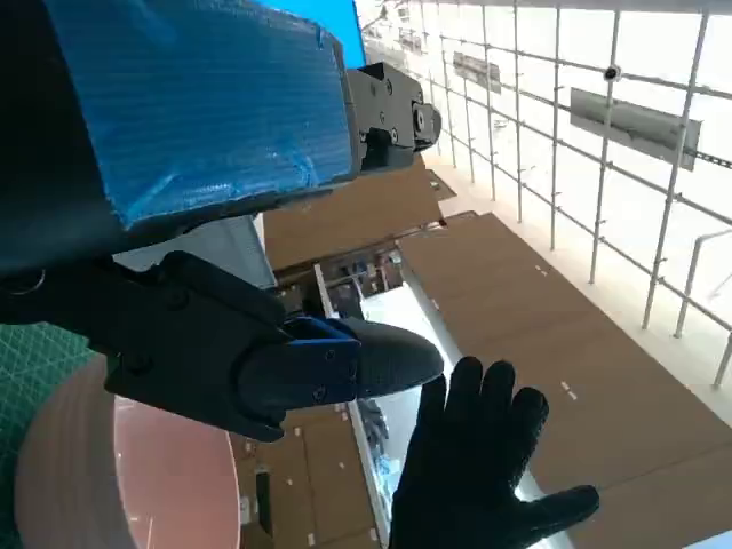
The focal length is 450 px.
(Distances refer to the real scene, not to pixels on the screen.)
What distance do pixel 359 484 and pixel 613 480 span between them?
123.9cm

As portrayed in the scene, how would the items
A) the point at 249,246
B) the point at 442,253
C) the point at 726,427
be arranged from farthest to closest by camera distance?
the point at 442,253
the point at 726,427
the point at 249,246

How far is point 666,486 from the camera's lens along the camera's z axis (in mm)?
1969

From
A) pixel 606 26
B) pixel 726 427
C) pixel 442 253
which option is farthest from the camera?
pixel 442 253

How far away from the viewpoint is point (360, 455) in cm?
249.9

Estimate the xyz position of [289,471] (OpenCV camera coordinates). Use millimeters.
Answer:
(-409, 1066, 2449)

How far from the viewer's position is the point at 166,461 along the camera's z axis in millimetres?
321

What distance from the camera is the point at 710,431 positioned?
211.1cm

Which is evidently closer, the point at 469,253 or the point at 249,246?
the point at 249,246

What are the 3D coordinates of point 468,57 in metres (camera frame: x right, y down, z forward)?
(1.071, -2.267, 4.602)

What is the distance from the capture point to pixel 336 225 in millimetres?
4096

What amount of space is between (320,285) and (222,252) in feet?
9.416

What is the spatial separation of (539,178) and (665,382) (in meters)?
2.326

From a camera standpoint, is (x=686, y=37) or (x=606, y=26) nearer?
(x=686, y=37)

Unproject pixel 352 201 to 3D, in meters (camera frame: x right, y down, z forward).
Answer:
(-0.108, -0.697, 4.157)

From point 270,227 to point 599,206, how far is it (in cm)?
274.0

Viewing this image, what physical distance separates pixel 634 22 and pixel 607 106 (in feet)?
1.740

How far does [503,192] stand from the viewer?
4754 millimetres

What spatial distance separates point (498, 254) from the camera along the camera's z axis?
11.466 feet

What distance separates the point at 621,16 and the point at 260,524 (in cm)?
363.6

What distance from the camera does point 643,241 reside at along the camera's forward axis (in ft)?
10.441

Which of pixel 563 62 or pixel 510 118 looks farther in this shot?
pixel 510 118

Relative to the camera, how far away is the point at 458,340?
291.7 centimetres
